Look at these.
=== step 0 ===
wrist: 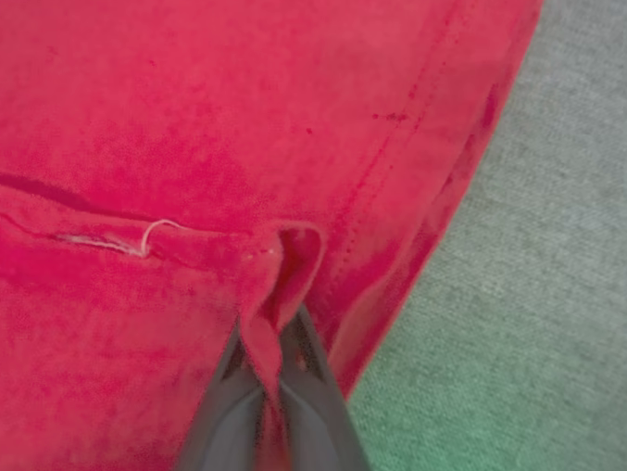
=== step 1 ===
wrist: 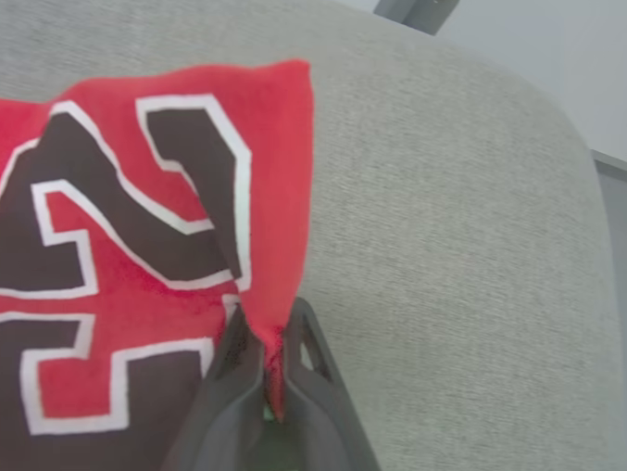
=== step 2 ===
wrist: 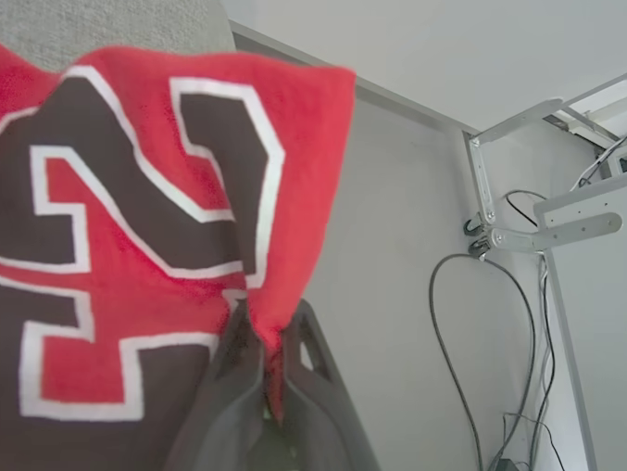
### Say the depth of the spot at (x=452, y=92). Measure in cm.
The spot at (x=452, y=92) sits about 87.0 centimeters away.

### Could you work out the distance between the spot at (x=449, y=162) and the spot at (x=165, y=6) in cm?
I'd say 86.0 centimeters.

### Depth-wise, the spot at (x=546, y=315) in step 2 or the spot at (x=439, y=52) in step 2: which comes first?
That would be the spot at (x=439, y=52) in step 2.

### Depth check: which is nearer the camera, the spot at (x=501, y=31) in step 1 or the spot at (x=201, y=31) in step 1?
Going with the spot at (x=201, y=31) in step 1.

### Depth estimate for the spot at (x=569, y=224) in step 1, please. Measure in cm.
Depth: 31.3 centimeters.

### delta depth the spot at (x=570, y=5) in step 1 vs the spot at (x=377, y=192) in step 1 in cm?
29.3 centimeters more distance.

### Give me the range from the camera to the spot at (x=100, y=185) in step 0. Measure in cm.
About 11.1 centimeters.

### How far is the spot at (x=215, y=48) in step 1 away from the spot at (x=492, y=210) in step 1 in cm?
That's roughly 19.0 centimeters.

